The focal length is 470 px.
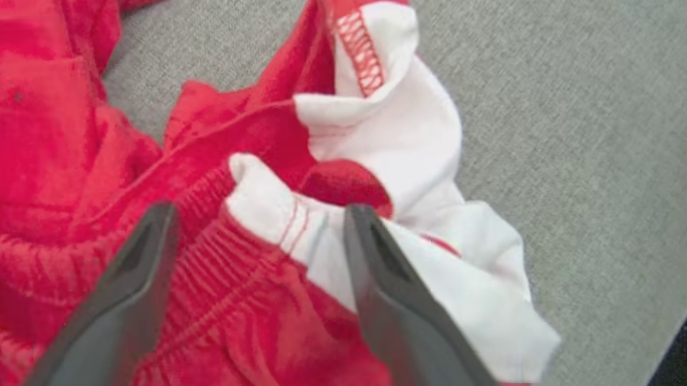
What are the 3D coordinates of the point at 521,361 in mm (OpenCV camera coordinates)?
(39, 38, 113)

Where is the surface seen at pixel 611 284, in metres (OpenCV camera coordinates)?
(0.093, 0.032, 0.184)

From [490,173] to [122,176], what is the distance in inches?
4.80

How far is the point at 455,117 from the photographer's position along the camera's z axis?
0.399 ft

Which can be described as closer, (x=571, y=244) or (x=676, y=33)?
(x=571, y=244)

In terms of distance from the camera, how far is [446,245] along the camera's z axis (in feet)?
0.413

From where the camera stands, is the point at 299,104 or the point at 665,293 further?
the point at 665,293

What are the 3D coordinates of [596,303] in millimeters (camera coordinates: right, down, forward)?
(87, 39, 181)

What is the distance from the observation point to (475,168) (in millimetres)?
171

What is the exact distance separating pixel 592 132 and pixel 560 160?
18mm

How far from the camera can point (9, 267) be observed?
9.1cm

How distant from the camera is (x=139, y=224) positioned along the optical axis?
90 mm

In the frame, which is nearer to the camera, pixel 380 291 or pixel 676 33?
pixel 380 291

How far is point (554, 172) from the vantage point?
0.181 meters

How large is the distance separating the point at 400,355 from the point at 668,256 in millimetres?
157

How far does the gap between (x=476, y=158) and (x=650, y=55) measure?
8.6 cm

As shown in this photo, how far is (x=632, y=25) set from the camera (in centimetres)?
20.0

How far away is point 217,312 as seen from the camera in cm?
9.7

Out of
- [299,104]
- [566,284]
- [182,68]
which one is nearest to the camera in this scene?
[299,104]

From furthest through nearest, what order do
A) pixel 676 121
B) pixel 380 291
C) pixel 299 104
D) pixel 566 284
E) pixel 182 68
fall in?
pixel 676 121, pixel 566 284, pixel 182 68, pixel 299 104, pixel 380 291

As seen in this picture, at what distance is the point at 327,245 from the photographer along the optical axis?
0.101 metres

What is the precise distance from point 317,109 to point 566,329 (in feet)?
0.405
